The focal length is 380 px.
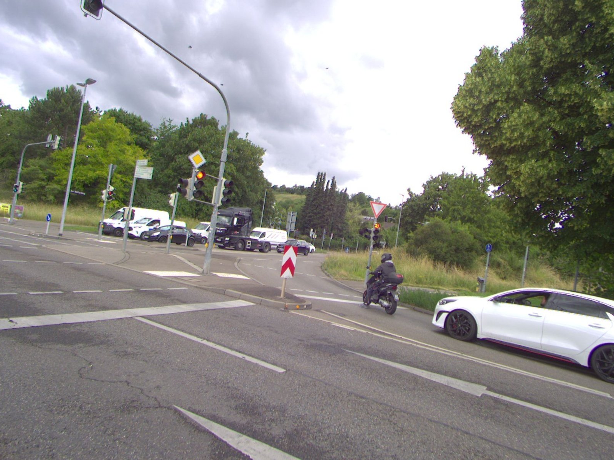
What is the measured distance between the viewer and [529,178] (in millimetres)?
9286

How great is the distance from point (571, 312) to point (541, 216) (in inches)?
256

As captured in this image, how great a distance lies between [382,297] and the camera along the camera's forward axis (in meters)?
10.9

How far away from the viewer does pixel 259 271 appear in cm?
1698

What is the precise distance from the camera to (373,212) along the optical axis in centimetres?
1790

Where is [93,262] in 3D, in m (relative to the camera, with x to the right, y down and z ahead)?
(-6.70, 0.98, 11.95)

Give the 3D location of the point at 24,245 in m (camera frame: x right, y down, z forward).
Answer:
(-10.50, 0.55, 14.24)

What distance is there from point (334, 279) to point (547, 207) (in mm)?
11189

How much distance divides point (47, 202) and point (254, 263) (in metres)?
38.5

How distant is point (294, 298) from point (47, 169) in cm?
4747

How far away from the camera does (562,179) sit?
389 inches

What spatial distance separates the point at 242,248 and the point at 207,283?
23.4 meters

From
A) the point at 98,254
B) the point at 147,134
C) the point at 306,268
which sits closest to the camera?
the point at 98,254

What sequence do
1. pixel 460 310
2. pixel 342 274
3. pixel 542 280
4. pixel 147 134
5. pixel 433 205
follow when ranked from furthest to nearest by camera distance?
1. pixel 147 134
2. pixel 433 205
3. pixel 542 280
4. pixel 342 274
5. pixel 460 310

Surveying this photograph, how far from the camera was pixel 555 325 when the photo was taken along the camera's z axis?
689 centimetres

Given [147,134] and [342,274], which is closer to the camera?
[342,274]

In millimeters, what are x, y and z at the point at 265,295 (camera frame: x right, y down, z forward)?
(-982, 1510, 8958)

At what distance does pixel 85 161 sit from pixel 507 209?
49.9 m

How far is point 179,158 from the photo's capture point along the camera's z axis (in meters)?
56.5

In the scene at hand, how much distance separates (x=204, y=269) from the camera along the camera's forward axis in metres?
14.0

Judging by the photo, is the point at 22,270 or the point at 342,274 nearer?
the point at 22,270

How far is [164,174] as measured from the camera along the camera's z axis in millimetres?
55727

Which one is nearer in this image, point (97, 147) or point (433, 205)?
point (433, 205)
